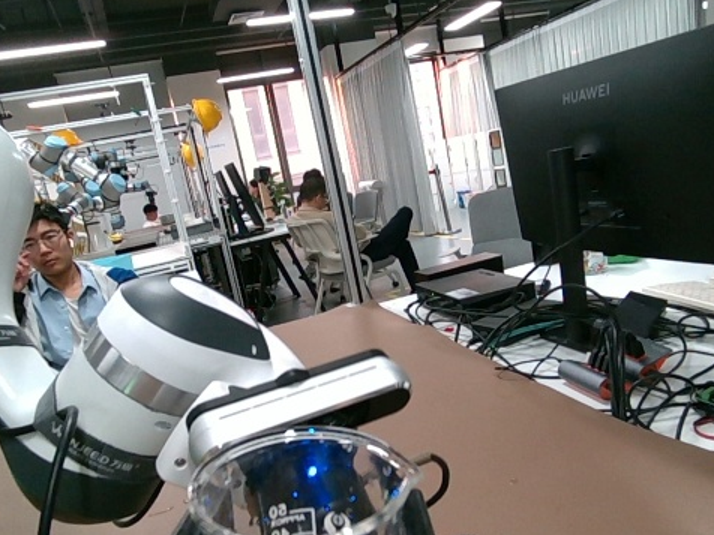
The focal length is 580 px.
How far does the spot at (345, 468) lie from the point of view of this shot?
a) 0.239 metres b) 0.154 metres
b
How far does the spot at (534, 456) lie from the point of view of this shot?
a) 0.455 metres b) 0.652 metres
b
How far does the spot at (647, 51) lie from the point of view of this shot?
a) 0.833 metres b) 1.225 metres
a
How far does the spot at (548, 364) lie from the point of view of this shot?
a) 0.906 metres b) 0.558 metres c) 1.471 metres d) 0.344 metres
a
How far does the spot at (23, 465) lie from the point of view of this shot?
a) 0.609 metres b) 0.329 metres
b
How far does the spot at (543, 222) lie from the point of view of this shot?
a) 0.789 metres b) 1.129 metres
b
